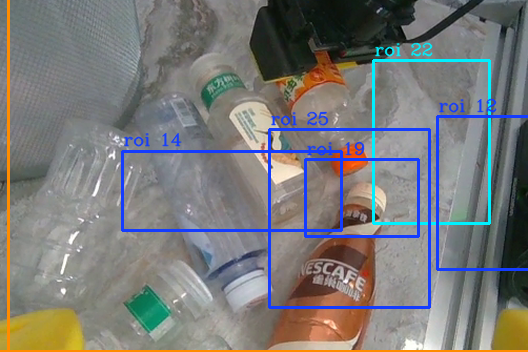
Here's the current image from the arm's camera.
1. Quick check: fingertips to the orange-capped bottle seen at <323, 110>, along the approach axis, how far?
Something like 28.3 centimeters.
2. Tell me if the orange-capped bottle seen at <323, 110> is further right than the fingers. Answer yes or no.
yes
